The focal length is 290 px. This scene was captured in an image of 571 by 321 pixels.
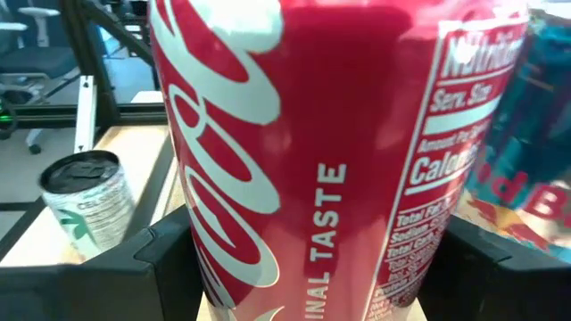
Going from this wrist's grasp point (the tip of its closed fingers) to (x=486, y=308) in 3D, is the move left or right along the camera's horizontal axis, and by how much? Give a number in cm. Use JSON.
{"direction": "right", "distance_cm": 3.4}

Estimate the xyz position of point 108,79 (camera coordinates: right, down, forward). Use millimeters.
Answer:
(-342, -153, 560)

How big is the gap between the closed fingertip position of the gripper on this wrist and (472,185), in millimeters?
70

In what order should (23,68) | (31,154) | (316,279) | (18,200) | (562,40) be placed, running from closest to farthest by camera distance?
(316,279) → (562,40) → (18,200) → (23,68) → (31,154)

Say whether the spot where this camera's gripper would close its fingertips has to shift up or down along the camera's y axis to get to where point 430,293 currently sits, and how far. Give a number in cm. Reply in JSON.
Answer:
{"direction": "down", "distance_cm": 2.0}

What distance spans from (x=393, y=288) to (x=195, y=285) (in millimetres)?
53

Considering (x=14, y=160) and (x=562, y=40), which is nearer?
(x=562, y=40)

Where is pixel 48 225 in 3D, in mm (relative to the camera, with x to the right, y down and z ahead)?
(-308, 88, 374)

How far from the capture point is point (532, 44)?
93 millimetres

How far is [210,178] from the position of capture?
0.181 ft

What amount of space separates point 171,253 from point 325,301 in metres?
0.04

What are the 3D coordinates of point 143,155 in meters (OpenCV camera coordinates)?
(-0.251, -0.005, 0.515)

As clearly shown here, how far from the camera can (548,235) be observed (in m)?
0.10

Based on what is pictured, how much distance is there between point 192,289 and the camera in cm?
7.9

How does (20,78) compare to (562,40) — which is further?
(20,78)

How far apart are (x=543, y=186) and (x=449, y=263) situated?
5.4cm

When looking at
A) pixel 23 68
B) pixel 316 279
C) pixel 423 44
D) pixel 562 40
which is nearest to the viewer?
pixel 423 44

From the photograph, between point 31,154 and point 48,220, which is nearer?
point 48,220

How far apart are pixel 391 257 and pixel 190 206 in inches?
1.77

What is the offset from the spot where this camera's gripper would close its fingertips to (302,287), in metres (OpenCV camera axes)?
(-0.007, 0.009, -0.048)

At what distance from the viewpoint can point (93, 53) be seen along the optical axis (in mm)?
512

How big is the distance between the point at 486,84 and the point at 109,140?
62.8cm

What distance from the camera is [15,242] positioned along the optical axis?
0.35 metres

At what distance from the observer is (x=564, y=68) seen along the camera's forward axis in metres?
0.09

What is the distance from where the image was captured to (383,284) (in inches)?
2.50

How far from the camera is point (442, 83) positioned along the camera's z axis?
43mm
